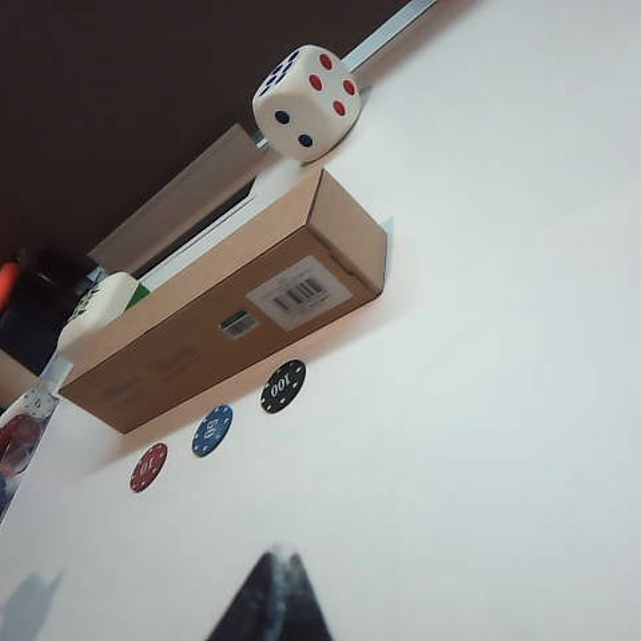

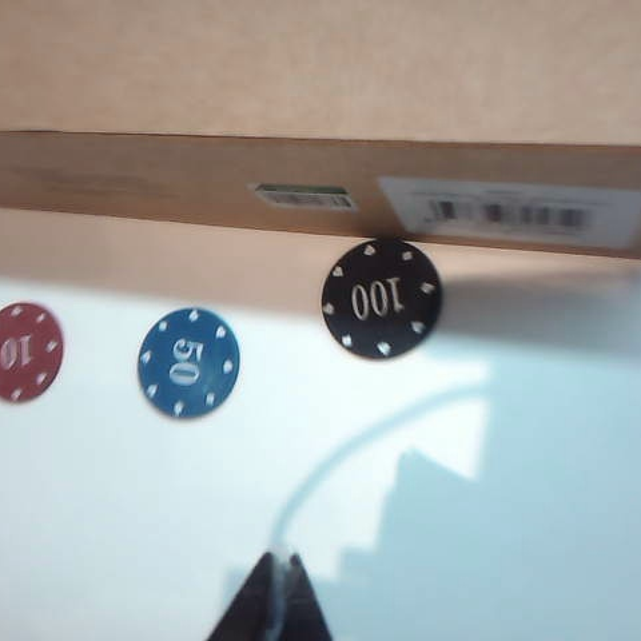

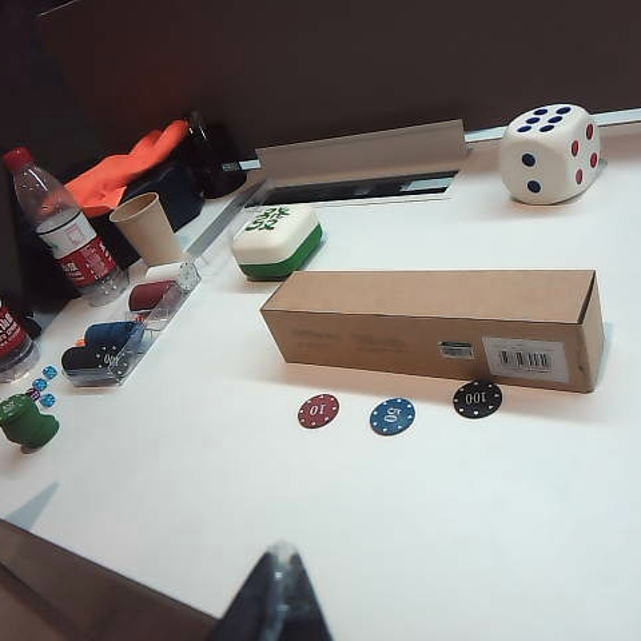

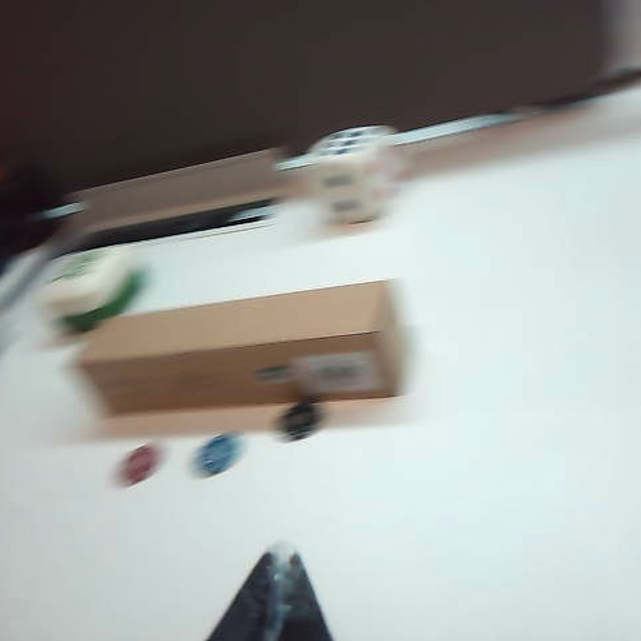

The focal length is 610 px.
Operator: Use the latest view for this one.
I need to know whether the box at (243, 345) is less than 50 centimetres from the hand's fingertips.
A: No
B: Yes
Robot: B
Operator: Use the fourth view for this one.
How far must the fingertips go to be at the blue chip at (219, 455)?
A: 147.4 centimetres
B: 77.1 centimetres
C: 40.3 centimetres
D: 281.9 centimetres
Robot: C
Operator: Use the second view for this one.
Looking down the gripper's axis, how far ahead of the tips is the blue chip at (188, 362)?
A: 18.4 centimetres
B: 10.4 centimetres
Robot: B
